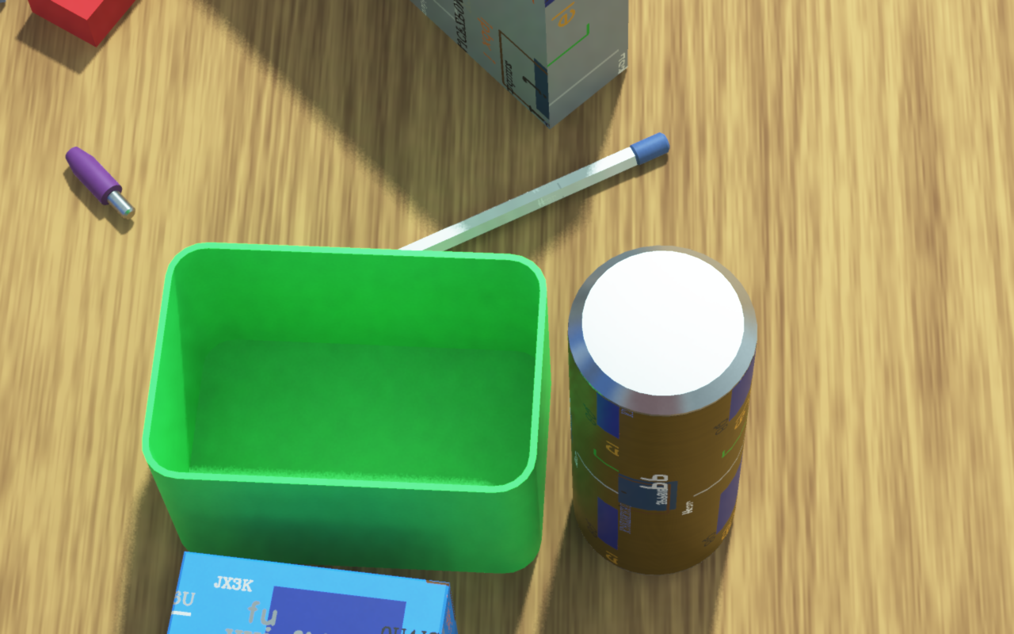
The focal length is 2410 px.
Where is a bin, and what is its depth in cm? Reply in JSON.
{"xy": [352, 406], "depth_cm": 80.7}
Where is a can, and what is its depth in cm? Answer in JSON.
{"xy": [658, 406], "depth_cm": 66.2}
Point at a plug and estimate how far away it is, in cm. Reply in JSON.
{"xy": [99, 181], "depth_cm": 84.3}
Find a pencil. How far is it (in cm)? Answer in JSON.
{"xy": [544, 195], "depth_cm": 83.6}
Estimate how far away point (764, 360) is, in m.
0.81
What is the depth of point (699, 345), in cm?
66.8
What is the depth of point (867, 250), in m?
0.83
